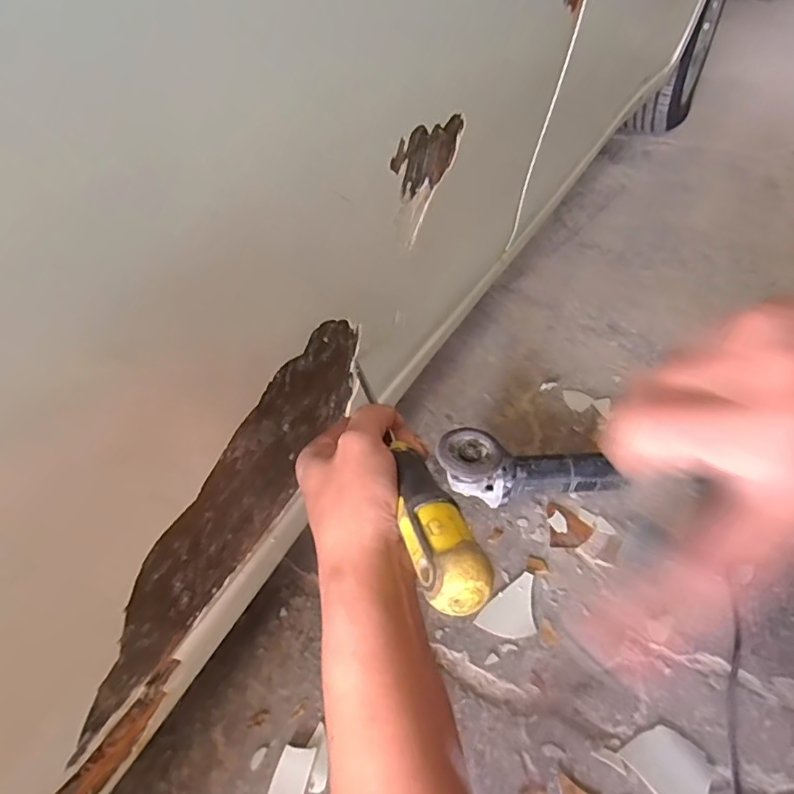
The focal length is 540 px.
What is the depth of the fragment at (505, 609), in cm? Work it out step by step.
Edge pixels: (525, 571), (525, 638)
Real size ≈ 8.4 cm
Apparent size = 638 - 571 = 67 px
Depth = focal length * real size / apparent size = 540 * 8.4 / 67 = 67.7 cm
